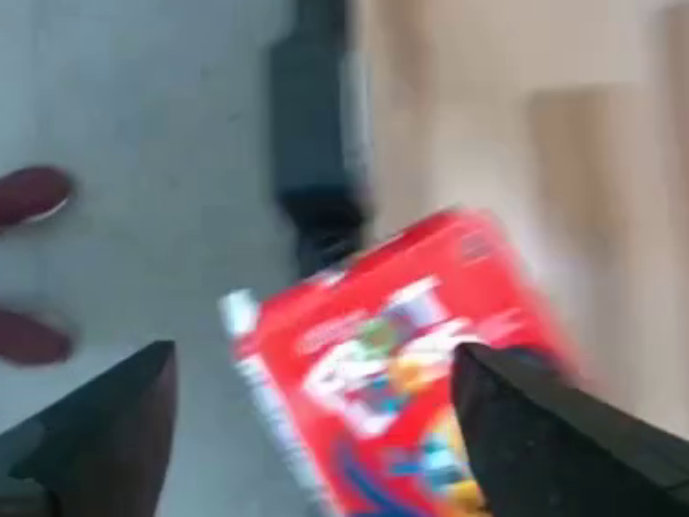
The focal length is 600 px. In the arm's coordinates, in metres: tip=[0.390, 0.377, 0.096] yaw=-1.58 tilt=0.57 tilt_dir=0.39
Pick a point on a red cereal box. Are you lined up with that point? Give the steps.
Red cereal box: at (402, 374)
Going straight down, the gripper lands at: (342, 369)
Offset right in the picture ≈ 0.014 m
Offset up in the picture ≈ -0.001 m
Picture right, in the arm's axes = (cos(yaw), sin(yaw)) = (cos(-1.58), sin(-1.58)) = (-0.009, -1.000)
Picture up, in the arm's axes = (-sin(yaw), cos(yaw)) = (1.000, -0.009)
Move = offset right · picture right + offset up · picture up = 0.014 · (-0.009, -1.000) + (-0.001) · (1.000, -0.009) = (-0.001, -0.014) m
New position = tip + move = (0.390, 0.377) + (-0.001, -0.014) = (0.389, 0.363) m
Length of the move = √((-0.001)² + (-0.014)²) = 0.014 m
Lined up (within 0.02 m)? 0.014 < 0.02, so yes
